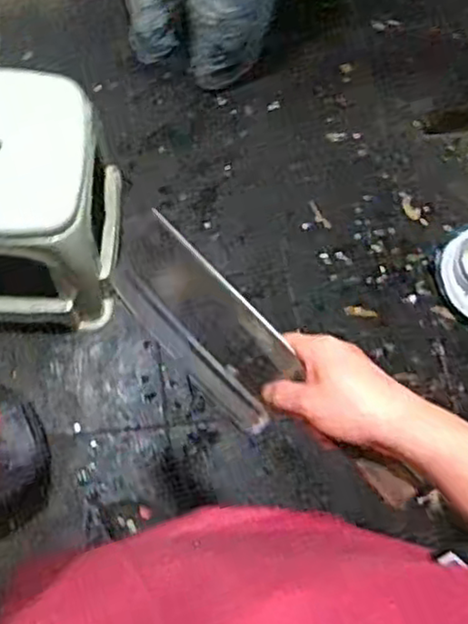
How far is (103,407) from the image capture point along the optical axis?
4.721ft

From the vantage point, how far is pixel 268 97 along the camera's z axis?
164.8cm

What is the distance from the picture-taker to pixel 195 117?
5.305 ft

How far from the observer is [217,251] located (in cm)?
159.8

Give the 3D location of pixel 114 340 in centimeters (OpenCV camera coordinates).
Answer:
(-25.6, 5.6, 144.5)

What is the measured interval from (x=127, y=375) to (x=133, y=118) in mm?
617

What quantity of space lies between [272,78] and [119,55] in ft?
1.26

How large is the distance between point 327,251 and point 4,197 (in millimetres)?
787

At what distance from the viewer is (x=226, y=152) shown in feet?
5.37

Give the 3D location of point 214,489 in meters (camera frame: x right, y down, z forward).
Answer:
(-0.048, 0.352, 1.445)

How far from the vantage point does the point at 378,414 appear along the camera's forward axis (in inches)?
19.54

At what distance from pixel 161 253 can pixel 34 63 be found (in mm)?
603

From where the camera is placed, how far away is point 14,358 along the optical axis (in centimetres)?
140.3

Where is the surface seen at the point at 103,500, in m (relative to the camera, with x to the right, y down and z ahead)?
(-0.271, 0.376, 1.417)

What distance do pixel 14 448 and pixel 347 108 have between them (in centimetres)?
111.6

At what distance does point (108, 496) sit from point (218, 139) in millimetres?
847

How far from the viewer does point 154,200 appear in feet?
5.17

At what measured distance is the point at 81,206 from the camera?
1086mm
